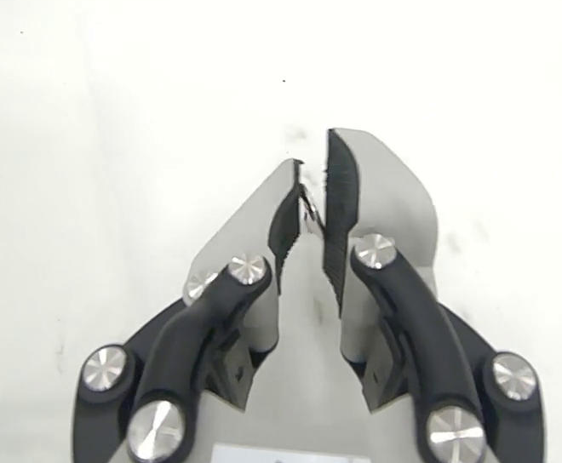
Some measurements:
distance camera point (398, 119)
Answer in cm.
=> ~16.1 centimetres
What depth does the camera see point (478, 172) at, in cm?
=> ~15.4 centimetres
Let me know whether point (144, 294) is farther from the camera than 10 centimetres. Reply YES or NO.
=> YES
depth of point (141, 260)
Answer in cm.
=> ~15.3 centimetres
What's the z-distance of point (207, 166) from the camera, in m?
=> ~0.161 metres
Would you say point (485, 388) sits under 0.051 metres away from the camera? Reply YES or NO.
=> NO
